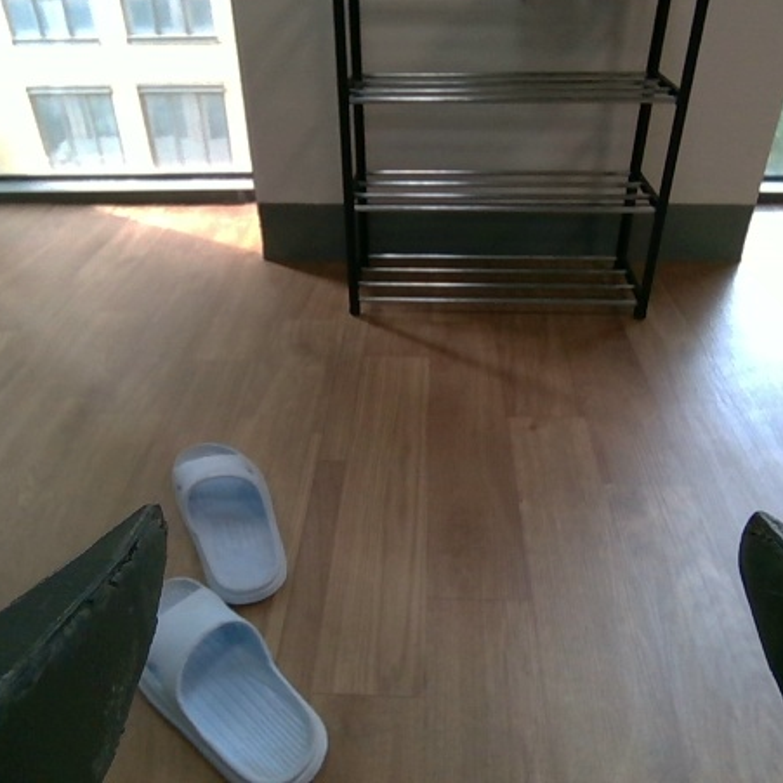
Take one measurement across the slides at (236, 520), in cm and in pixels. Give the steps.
Real size ≈ 9.3 cm
Endpoints: (191, 536), (274, 508)
Size in pixels = √((274 − 191)² + (536 − 508)²) = 88 px
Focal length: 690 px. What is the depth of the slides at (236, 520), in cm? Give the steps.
Depth = focal length × real size ÷ size in pixels = 690 × 9.3 ÷ 88 = 72.9 cm
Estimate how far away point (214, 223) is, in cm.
154.8
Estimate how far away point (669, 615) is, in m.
0.68
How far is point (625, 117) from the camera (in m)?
1.25
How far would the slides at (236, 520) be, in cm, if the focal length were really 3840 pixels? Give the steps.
Depth = focal length × real size ÷ size in pixels = 3840 × 9.3 ÷ 88 = 405.8 cm
